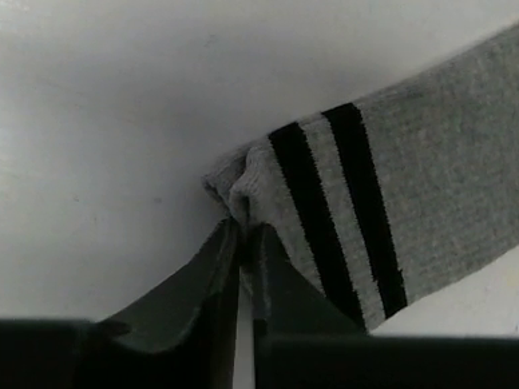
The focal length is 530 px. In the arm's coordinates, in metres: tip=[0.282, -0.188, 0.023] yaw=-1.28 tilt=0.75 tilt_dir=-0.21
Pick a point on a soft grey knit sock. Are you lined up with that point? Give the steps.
Soft grey knit sock: pixel (395, 191)
Going straight down, the gripper lands at: (231, 218)
Offset right in the picture ≈ 0.056 m
Offset up in the picture ≈ 0.005 m
Picture right, in the arm's axes = (cos(yaw), sin(yaw)) = (cos(-1.28), sin(-1.28)) = (0.287, -0.958)
Picture up, in the arm's axes = (-sin(yaw), cos(yaw)) = (0.958, 0.287)
Move = offset right × picture right + offset up × picture up = 0.056 × (0.287, -0.958) + 0.005 × (0.958, 0.287) = (0.021, -0.052) m
Target = tip + move = (0.282, -0.188) + (0.021, -0.052) = (0.303, -0.240) m
Distance to move = √(0.021² + (-0.052)²) = 0.056 m
Lined up (within 0.02 m)? 0.056 ≥ 0.02, so no
